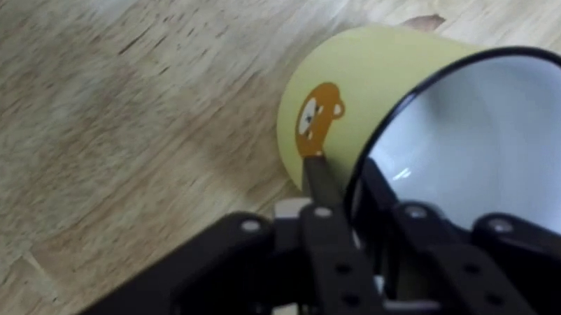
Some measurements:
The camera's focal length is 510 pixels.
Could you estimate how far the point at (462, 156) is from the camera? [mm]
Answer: I'd estimate 224 mm.
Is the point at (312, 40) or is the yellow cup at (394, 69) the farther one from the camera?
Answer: Looks like the point at (312, 40).
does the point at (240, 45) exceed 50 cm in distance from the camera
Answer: nope
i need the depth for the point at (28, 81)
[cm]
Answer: About 22.5 cm from the camera.
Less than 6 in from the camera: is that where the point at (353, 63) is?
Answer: nope
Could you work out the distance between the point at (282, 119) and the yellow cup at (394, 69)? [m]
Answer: It's about 0.077 m.
